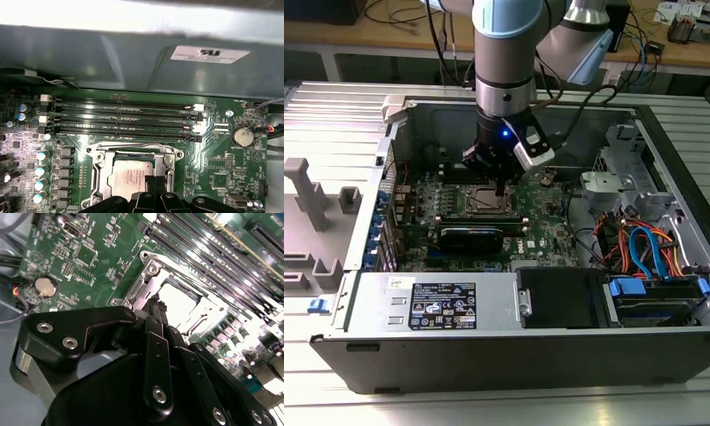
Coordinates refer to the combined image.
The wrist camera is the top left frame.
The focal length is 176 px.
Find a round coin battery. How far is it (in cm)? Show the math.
Pixel: (243, 135)
Opposite edges: (230, 135), (254, 135)
Span in pixels = 254 - 230 = 24 px
Actual span ≈ 2.4 cm
Distance from the camera = focal length · actual span / span in pixels = 176 · 2.4 / 24 = 17.6 cm
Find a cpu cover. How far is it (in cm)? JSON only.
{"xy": [101, 157], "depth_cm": 17.6}
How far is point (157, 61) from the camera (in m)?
0.090
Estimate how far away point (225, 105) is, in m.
0.189
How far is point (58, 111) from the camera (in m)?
0.175
